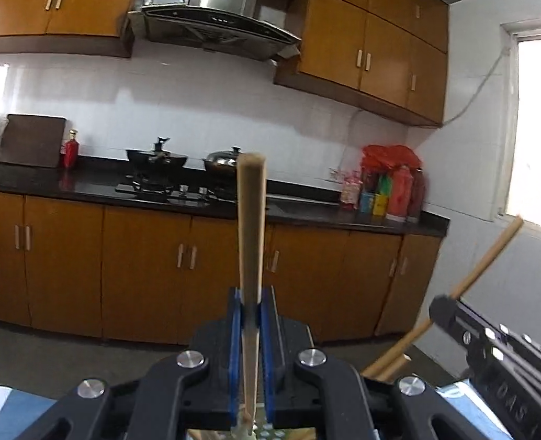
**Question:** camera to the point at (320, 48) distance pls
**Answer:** 154.6 centimetres.

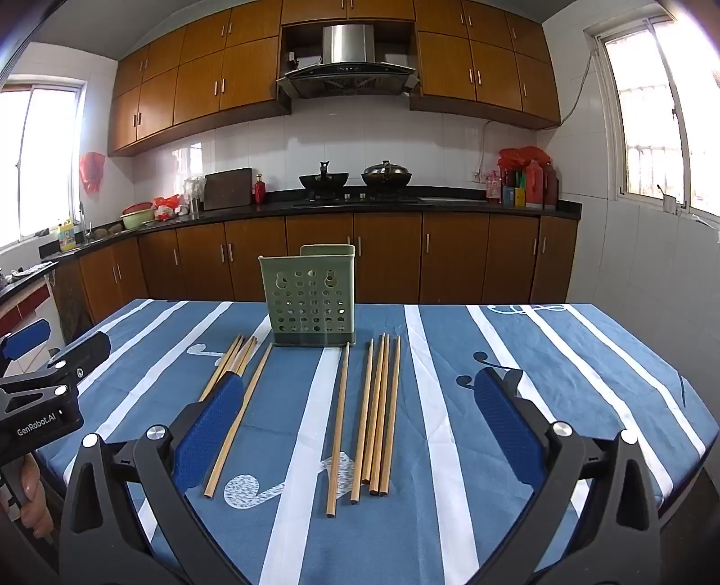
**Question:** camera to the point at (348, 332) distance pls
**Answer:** 41.3 centimetres.

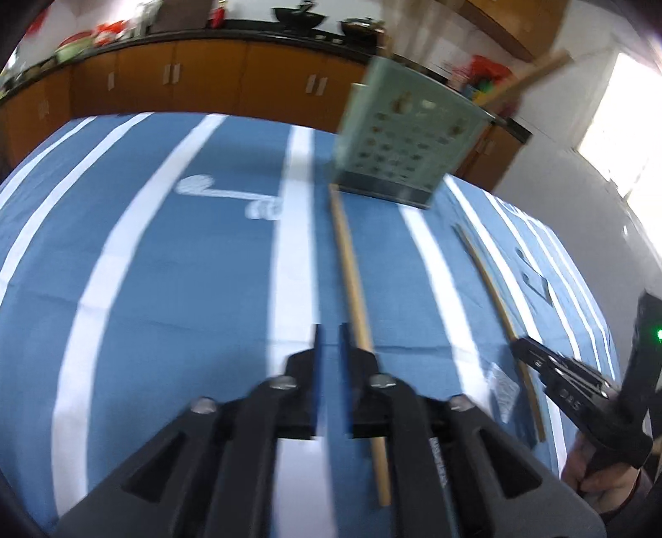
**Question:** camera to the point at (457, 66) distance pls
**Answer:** 136.2 centimetres.

